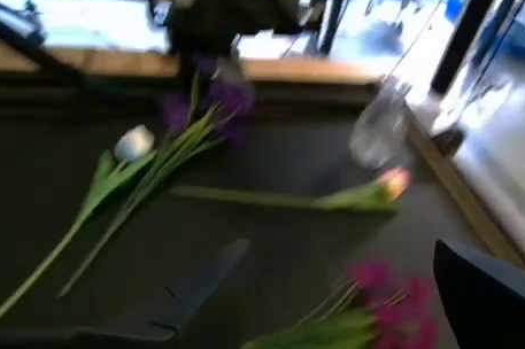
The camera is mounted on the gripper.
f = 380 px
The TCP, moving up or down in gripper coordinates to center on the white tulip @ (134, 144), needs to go 51 mm down.
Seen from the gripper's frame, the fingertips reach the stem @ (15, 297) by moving 279 mm to the left, 148 mm down and 178 mm forward.
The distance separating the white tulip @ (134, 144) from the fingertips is 431 mm.
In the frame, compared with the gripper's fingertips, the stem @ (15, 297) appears lower.
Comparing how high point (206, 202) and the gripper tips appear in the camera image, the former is higher.
